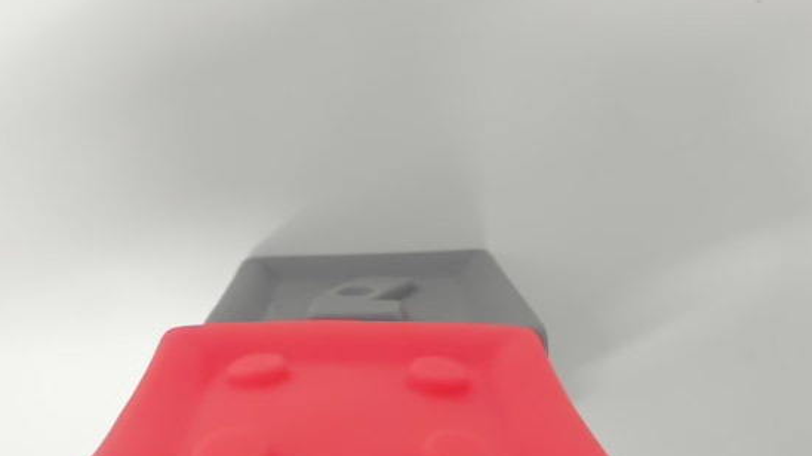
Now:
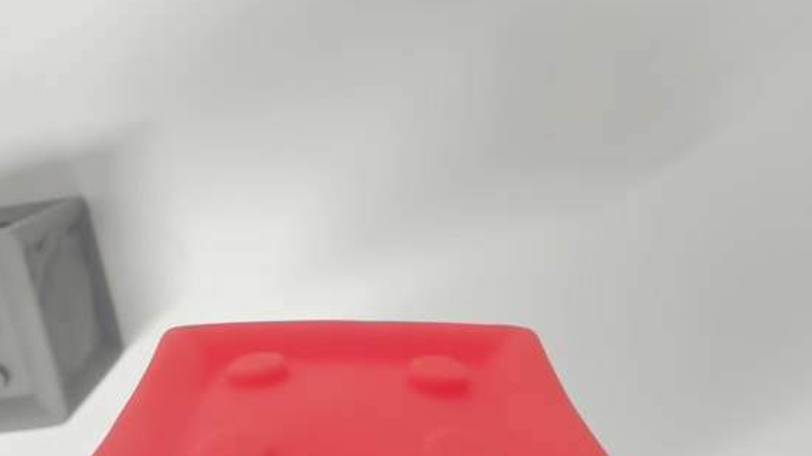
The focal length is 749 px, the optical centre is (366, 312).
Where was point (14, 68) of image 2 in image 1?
[437, 62]
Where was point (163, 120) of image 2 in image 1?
[630, 156]
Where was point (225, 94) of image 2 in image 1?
[730, 127]
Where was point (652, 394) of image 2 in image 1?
out of view
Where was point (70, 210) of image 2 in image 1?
[496, 275]
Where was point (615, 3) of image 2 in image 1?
out of view
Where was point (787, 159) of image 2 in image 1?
out of view
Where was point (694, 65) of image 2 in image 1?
out of view
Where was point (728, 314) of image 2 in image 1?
out of view
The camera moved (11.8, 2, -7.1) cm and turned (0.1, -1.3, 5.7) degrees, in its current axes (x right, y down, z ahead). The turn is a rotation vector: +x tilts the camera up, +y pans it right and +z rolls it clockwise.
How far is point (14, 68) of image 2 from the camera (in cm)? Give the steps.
Same point in image 1: (437, 62)
Lens distortion: small
Corrected for the turn = (437, 62) rotated by (-0.1, 1.3, -5.7) degrees = (429, 56)
Disparity in x = 429 - 14 = 415 px
Pixels from centre = 429 - 366 = 63 px
Depth = (focal length * move right - pixels from centre * move ahead) / disparity = (749 * 11.8 - 63 * (-7.1)) / 415 = (8838.2 - (-447.3)) / 415 = 9285.5 / 415 = 22.4 cm
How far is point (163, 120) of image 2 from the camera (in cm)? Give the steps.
Same point in image 1: (630, 156)
Lens distortion: small
Corrected for the turn = (630, 156) rotated by (-0.1, 1.3, -5.7) degrees = (632, 130)
Disparity in x = 632 - 163 = 469 px
Pixels from centre = 632 - 366 = 266 px
Depth = (focal length * move right - pixels from centre * move ahead) / disparity = (749 * 11.8 - 266 * (-7.1)) / 469 = (8838.2 - (-1888.6)) / 469 = 10726.8 / 469 = 22.9 cm
